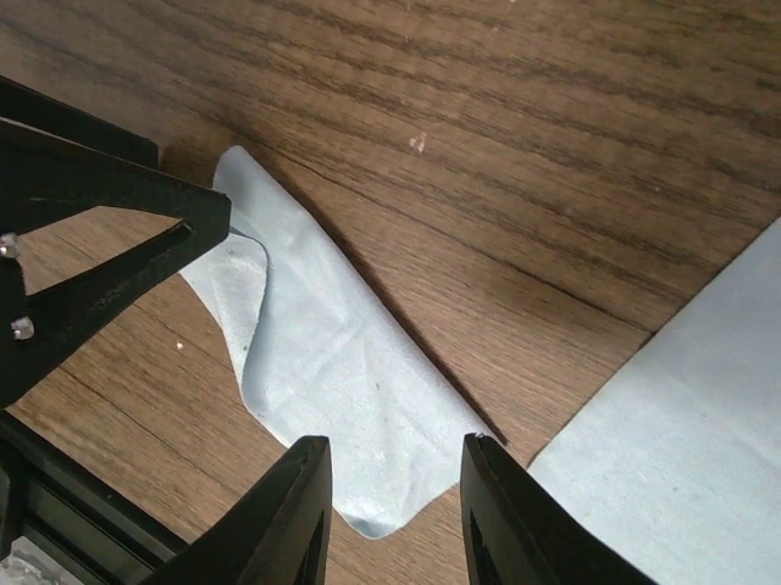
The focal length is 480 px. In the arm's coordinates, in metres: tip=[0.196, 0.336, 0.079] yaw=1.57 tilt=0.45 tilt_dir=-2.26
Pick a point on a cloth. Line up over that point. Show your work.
Cloth: pixel (326, 366)
Where the gripper would land: (466, 368)
Error right in the picture ≈ -0.051 m
Error up in the picture ≈ -0.005 m
Picture right, in the arm's axes = (cos(yaw), sin(yaw)) = (cos(1.57), sin(1.57)) = (0.001, 1.000)
Picture up, in the arm's axes = (-sin(yaw), cos(yaw)) = (-1.000, 0.001)
Move = error right · picture right + error up · picture up = -0.051 · (0.001, 1.000) + (-0.005) · (-1.000, 0.001) = (0.005, -0.051) m
Goal = tip + move = (0.196, 0.336) + (0.005, -0.051) = (0.201, 0.285) m
Length of the move = √(0.005² + (-0.051)²) = 0.051 m
Lined up to begin with (within 0.02 m)? 0.051 ≥ 0.02, so no
